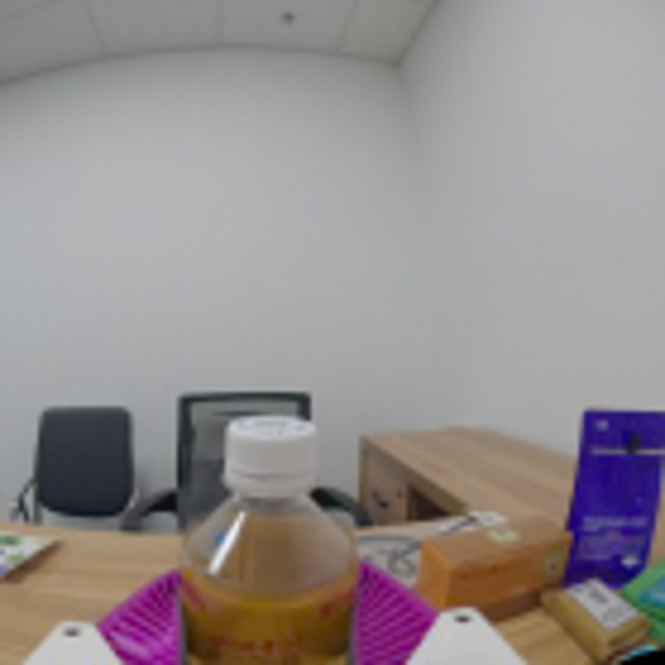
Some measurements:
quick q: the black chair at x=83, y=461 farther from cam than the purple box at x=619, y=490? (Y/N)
Y.
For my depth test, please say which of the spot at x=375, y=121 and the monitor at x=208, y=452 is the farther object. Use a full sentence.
Comparing how far the spot at x=375, y=121 and the monitor at x=208, y=452 are from the camera, the farther is the spot at x=375, y=121.
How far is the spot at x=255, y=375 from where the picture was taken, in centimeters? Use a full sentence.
The spot at x=255, y=375 is at a depth of 158.8 cm.
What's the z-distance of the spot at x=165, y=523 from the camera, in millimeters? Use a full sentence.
The depth of the spot at x=165, y=523 is 1242 mm.
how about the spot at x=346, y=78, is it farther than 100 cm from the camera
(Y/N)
Y.
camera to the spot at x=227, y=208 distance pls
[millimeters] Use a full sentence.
From where the picture was taken, the spot at x=227, y=208 is about 1610 mm away.
